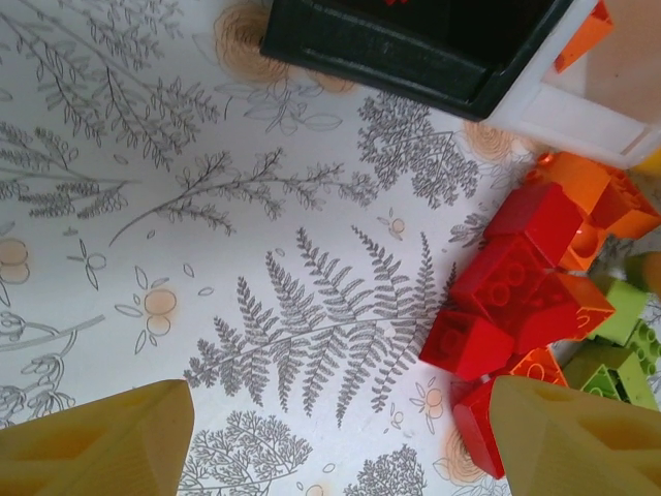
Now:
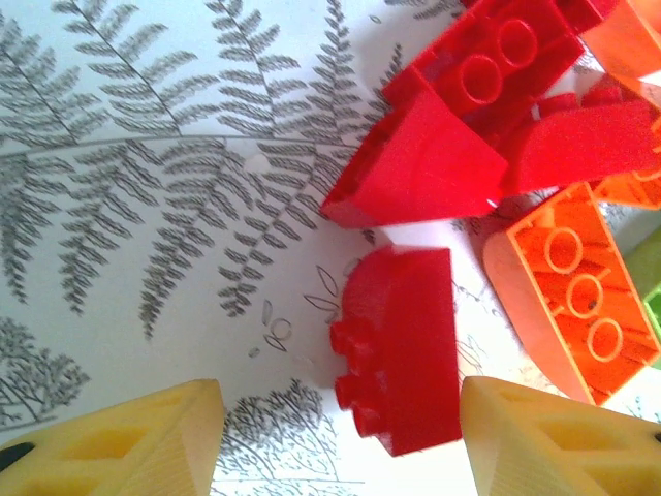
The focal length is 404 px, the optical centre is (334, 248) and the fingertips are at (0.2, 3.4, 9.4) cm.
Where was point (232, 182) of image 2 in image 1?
[379, 342]
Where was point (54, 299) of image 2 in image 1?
[299, 409]
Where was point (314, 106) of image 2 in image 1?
[416, 299]
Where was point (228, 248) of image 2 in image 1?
[376, 377]
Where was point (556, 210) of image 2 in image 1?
[531, 355]
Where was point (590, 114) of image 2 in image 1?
[549, 312]
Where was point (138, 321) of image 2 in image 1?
[335, 418]
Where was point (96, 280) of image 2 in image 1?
[317, 398]
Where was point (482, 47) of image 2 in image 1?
[500, 277]
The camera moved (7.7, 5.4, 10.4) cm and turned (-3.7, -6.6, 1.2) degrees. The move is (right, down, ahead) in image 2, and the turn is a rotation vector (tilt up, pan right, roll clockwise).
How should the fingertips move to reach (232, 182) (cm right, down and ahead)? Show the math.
Same point in image 1: (379, 342)
Lens distortion: small
Without the rotation = (379, 342) rotated by (3.7, 6.6, -1.2) degrees = (428, 315)
Disparity in x = 428 - 232 = 196 px
Pixels from centre = 428 - 334 = 94 px
Depth = (focal length * move right - pixels from centre * move ahead) / disparity = (404 * 7.7 - 94 * 10.4) / 196 = (3110.8 - 977.6) / 196 = 2133.2 / 196 = 10.9 cm
Right of the camera = (x - centre x) * depth / focal length = (232 - 334) * 10.9 / 404 = -2.8 cm
Down from the camera = (y - centre y) * depth / focal length = (182 - 248) * 10.9 / 404 = -1.8 cm
Offset = (right, down, depth) - fingertips = (-2.8, -1.8, 10.9) - (0.2, 3.4, 9.4) = (-3.0, -5.2, 1.5) cm
Between the fingers? no
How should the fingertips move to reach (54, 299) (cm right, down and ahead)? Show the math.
Same point in image 1: (299, 409)
Lens distortion: small
Without the rotation = (299, 409) rotated by (3.7, 6.6, -1.2) degrees = (349, 379)
Disparity in x = 349 - 54 = 295 px
Pixels from centre = 349 - 334 = 15 px
Depth = (focal length * move right - pixels from centre * move ahead) / disparity = (404 * 7.7 - 15 * 10.4) / 295 = (3110.8 - 156) / 295 = 2954.8 / 295 = 10.0 cm
Right of the camera = (x - centre x) * depth / focal length = (54 - 334) * 10.0 / 404 = -6.9 cm
Down from the camera = (y - centre y) * depth / focal length = (299 - 248) * 10.0 / 404 = 1.3 cm
Offset = (right, down, depth) - fingertips = (-6.9, 1.3, 10.0) - (0.2, 3.4, 9.4) = (-7.1, -2.1, 0.6) cm
Between the fingers? no
